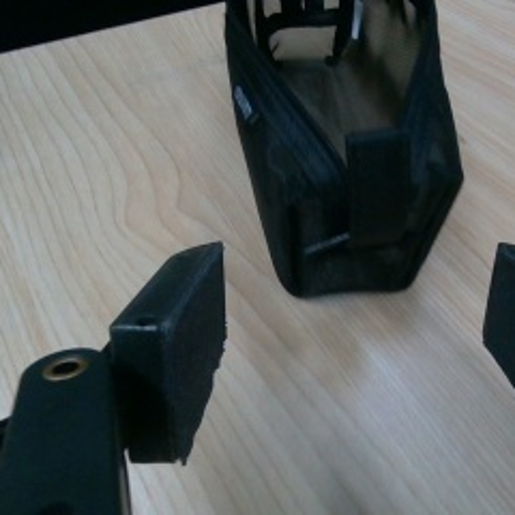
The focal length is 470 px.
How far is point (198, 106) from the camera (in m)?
0.283
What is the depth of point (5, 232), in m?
0.213
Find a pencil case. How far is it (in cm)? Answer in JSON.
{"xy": [365, 71], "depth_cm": 29.5}
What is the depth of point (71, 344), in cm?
17.9
